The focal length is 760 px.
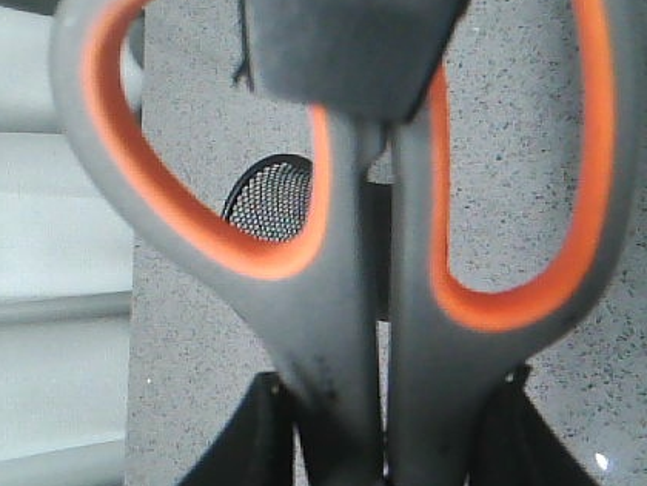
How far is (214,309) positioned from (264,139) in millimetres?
127

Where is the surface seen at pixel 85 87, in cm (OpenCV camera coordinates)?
(-3.1, -2.0, 10.2)

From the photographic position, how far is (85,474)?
2.013 feet

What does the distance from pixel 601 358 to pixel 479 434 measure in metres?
0.28

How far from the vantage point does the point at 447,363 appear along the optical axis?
0.361 feet

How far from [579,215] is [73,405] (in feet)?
1.78

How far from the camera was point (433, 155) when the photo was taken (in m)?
0.10

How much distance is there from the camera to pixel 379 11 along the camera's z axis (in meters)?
0.09

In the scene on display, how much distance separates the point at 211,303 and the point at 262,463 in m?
0.48

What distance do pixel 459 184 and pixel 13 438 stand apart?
356mm

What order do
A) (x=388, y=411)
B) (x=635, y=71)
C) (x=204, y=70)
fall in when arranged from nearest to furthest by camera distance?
(x=635, y=71), (x=388, y=411), (x=204, y=70)

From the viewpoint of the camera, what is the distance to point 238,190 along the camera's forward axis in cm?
40.3

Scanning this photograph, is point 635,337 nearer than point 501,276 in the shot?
Yes

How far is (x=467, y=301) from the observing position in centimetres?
10.8

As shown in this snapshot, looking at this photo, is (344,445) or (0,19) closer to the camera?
(344,445)

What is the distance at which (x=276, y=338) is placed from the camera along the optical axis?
11.2 cm

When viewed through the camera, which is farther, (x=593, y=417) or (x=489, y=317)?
(x=593, y=417)

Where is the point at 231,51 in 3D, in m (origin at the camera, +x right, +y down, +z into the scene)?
(-0.068, -0.142, 0.568)

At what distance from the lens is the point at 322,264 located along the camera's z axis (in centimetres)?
10.8

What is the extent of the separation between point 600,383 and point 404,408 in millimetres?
278

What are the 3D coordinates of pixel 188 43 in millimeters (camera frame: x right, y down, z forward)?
(-105, -156, 603)

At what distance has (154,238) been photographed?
0.355 ft

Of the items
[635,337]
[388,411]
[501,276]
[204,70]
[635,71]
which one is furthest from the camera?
[204,70]
